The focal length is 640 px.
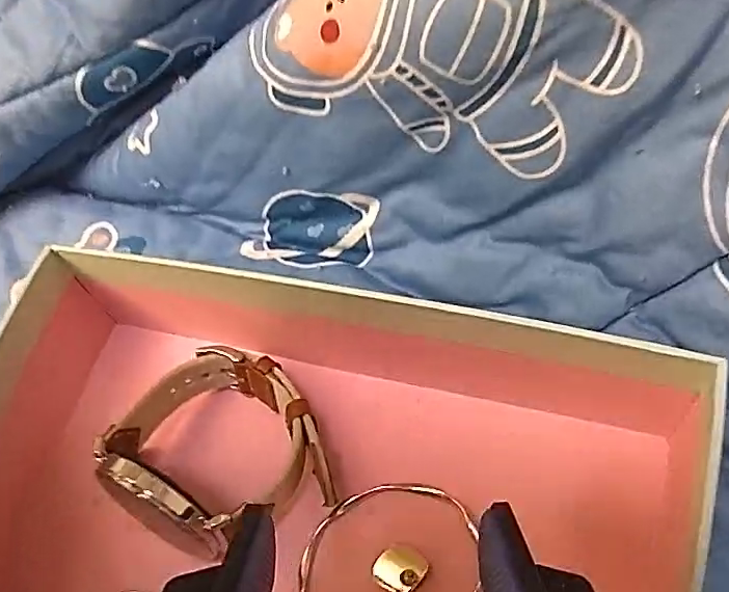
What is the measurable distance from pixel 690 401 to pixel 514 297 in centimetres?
6.5

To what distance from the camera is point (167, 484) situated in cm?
15.0

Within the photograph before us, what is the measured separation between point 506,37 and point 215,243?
0.444ft

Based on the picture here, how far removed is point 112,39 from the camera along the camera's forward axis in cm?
20.3

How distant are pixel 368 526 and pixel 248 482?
0.039 metres

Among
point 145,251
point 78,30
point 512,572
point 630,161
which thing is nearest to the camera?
point 512,572

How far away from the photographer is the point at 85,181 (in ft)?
0.849

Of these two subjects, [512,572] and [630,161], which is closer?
[512,572]

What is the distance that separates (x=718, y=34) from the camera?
0.126 meters

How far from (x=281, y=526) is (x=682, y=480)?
11.1 cm

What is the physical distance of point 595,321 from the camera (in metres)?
0.183

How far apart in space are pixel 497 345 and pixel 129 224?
0.160 meters

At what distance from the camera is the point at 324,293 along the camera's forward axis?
15.9cm

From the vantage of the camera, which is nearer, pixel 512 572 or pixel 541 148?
pixel 512 572

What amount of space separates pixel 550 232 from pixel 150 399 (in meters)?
0.128

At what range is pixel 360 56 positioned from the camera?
16.5 centimetres

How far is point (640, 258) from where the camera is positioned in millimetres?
169

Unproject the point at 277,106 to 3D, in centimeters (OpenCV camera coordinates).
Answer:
(-2.7, -5.9, 19.1)

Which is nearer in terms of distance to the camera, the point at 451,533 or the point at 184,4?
the point at 451,533

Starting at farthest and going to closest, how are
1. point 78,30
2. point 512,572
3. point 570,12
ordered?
point 78,30, point 570,12, point 512,572

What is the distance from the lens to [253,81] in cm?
19.1

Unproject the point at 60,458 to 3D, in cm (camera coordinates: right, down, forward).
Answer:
(-10.5, 5.4, 19.7)

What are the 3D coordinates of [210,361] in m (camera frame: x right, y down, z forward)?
(-0.047, 0.019, 0.188)
